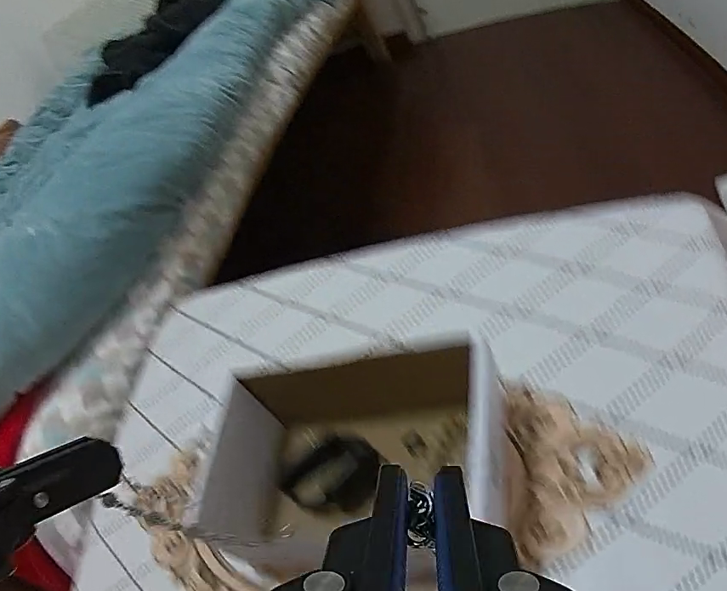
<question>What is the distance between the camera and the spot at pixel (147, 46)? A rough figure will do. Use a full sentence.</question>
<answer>By my estimate, the spot at pixel (147, 46) is 1326 millimetres from the camera.</answer>
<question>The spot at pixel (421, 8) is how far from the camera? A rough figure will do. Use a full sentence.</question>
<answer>Looking through the camera, the spot at pixel (421, 8) is about 1956 millimetres away.</answer>
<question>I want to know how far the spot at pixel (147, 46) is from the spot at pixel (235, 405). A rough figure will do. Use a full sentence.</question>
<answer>The Euclidean distance from the spot at pixel (147, 46) to the spot at pixel (235, 405) measures 1389 millimetres.</answer>
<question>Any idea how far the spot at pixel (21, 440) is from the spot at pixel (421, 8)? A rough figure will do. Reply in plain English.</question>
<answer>Straight-line distance, the spot at pixel (21, 440) to the spot at pixel (421, 8): 2098 millimetres.</answer>
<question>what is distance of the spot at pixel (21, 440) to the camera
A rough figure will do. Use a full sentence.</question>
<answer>From where the picture was taken, the spot at pixel (21, 440) is about 465 millimetres away.</answer>
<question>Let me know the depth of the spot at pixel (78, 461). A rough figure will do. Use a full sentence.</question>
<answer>The camera's distance to the spot at pixel (78, 461) comes out to 188 millimetres.</answer>
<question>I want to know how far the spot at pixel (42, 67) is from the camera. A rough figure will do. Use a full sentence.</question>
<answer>The distance from the camera to the spot at pixel (42, 67) is 2102 millimetres.</answer>
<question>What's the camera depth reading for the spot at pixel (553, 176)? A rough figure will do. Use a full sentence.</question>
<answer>The depth at the spot at pixel (553, 176) is 1146 millimetres.</answer>
